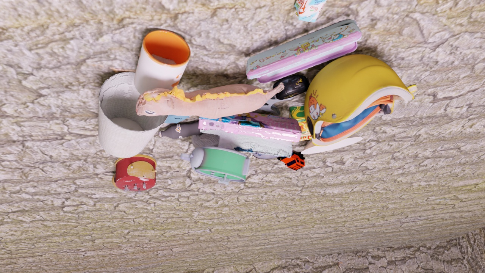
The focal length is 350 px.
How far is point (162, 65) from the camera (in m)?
0.59
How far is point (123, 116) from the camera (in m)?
0.66
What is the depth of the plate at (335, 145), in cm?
98.9
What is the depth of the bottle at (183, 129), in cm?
86.5
